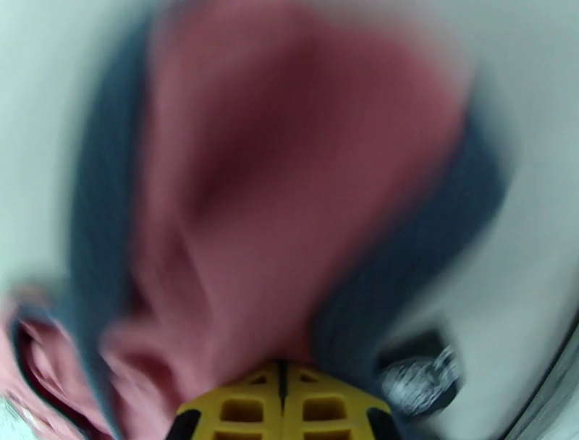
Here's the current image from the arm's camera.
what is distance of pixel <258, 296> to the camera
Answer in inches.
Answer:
Somewhere near 3 in.
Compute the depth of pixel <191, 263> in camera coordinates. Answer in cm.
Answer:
Roughly 8 cm.
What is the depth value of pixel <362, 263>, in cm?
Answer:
Around 8 cm.
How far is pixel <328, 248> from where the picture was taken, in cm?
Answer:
7 cm or so.
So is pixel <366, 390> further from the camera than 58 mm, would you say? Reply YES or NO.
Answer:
YES.
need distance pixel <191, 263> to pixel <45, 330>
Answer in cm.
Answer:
11 cm
